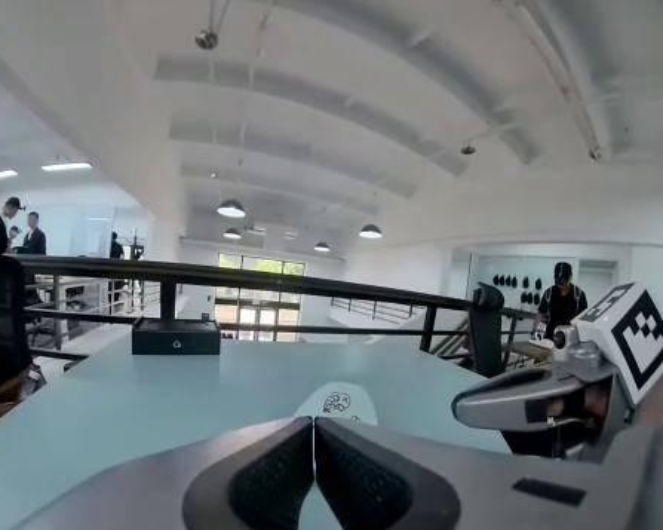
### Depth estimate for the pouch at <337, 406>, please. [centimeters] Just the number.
30.3

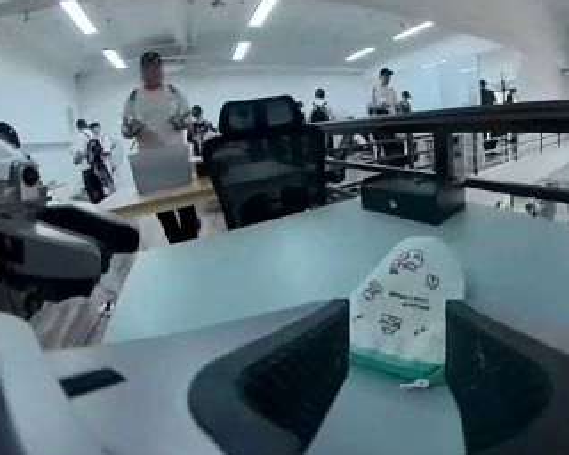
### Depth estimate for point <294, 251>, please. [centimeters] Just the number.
58.6

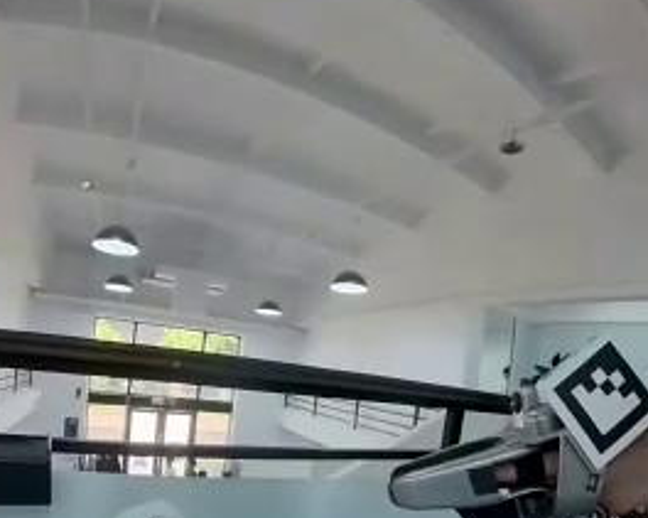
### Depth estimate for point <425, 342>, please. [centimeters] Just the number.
550.3

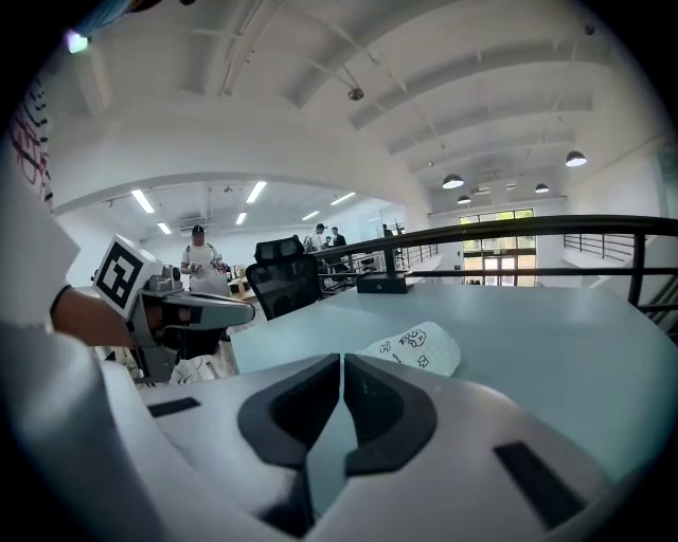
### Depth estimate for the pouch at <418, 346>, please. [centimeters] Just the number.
23.3

